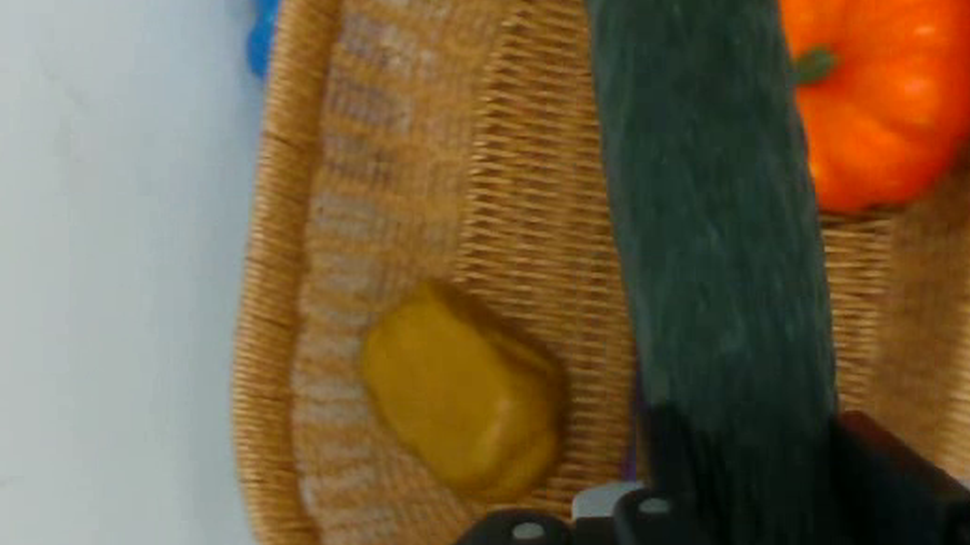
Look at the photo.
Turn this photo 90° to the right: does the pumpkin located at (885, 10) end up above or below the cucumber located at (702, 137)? Below
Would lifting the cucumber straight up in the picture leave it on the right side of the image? Yes
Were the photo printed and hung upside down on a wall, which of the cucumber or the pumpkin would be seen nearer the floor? The pumpkin
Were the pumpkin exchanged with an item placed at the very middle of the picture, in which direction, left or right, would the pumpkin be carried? Left
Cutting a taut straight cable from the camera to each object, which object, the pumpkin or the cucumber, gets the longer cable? The pumpkin
